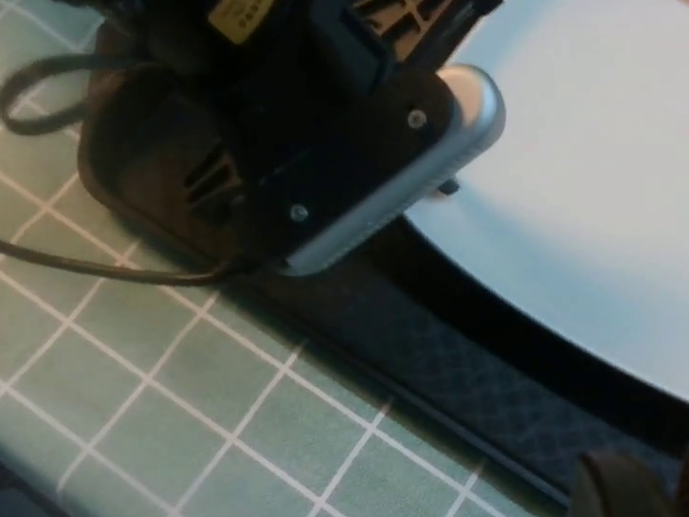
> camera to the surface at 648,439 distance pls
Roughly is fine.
Roughly 0.37 m.
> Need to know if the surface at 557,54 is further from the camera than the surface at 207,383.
Yes.
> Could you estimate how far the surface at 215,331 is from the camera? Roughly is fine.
Maybe 0.39 m.
